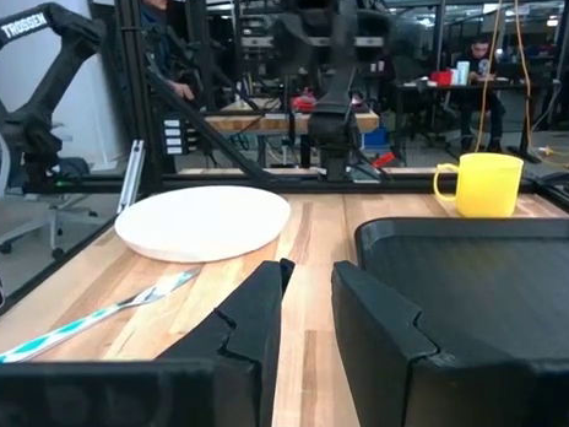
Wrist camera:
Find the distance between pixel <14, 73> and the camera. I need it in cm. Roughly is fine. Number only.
338
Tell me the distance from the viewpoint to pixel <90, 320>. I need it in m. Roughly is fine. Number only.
0.39
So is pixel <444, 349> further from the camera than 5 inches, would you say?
No.
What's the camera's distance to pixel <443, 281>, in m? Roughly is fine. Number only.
0.44
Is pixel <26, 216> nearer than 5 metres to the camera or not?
Yes.
